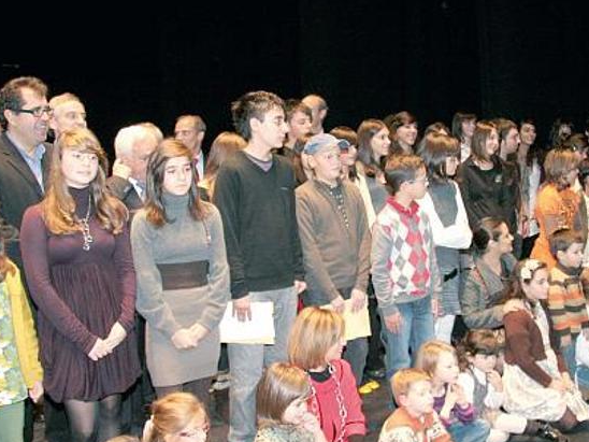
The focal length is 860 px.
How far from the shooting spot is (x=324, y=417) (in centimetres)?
323

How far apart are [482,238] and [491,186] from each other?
1.65ft

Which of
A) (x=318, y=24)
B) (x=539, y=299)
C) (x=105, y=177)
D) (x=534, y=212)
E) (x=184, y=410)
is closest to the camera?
(x=184, y=410)

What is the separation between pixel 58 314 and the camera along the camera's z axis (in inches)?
120

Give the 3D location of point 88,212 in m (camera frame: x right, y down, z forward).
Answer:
(-0.75, -0.03, 3.19)

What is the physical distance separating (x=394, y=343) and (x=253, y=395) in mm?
909

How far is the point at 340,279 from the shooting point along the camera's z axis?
4010mm

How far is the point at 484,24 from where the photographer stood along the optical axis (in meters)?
7.35

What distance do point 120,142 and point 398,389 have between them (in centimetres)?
171

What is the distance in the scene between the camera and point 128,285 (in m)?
3.23

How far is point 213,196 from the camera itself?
12.1ft

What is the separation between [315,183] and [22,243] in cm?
143

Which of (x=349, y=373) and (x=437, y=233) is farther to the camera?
(x=437, y=233)

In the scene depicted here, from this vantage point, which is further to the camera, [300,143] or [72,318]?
[300,143]

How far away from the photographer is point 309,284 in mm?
3971

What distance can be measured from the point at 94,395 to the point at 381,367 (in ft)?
7.73

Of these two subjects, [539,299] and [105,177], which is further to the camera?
[539,299]

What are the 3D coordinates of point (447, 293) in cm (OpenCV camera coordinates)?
(83, 39, 461)

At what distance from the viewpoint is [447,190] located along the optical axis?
462cm

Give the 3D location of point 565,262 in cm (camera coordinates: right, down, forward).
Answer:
(148, 23, 459)

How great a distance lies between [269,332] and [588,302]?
211 cm

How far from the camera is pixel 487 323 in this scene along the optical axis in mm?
4464

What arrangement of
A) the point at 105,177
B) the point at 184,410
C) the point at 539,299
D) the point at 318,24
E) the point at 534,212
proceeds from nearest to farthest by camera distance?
the point at 184,410
the point at 105,177
the point at 539,299
the point at 534,212
the point at 318,24
